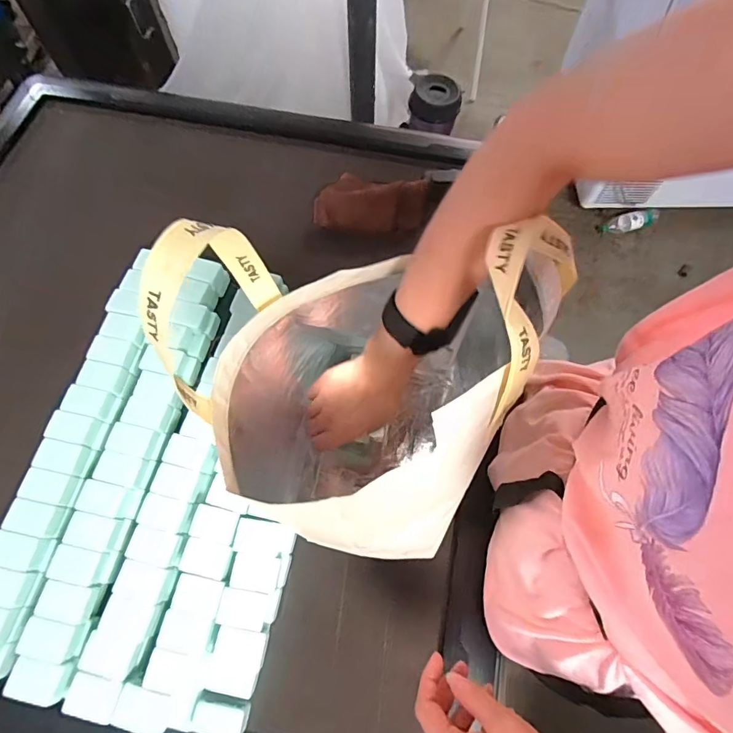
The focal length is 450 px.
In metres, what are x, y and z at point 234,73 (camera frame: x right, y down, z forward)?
(-0.399, -0.887, 1.355)

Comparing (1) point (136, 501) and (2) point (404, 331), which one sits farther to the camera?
(1) point (136, 501)

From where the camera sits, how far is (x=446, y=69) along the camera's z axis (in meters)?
2.432

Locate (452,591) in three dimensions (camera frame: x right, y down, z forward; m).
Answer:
(0.099, 0.257, 0.511)

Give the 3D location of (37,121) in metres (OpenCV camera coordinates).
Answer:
(-0.586, -0.437, 0.798)

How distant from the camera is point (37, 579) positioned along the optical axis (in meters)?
0.494

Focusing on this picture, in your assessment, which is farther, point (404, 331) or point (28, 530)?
point (28, 530)

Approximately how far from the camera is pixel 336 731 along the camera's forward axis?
1.523 feet

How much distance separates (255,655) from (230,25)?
149.9 centimetres

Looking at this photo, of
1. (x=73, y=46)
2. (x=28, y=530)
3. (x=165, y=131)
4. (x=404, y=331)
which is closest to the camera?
(x=404, y=331)

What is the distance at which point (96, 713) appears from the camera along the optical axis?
1.406 ft

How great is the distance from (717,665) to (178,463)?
504 millimetres

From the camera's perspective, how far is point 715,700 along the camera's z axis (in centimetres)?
18.1

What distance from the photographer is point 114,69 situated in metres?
1.596

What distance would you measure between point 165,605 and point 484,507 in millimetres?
369

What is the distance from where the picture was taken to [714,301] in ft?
0.805

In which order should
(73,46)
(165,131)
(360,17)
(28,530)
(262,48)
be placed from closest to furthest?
(28,530) < (165,131) < (360,17) < (262,48) < (73,46)

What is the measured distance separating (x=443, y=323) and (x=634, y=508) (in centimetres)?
19.3

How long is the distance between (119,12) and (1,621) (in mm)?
1708

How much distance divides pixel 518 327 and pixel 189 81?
1497 mm

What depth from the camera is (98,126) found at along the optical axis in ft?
2.592

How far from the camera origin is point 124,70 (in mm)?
1603

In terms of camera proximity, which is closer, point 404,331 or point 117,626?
point 404,331
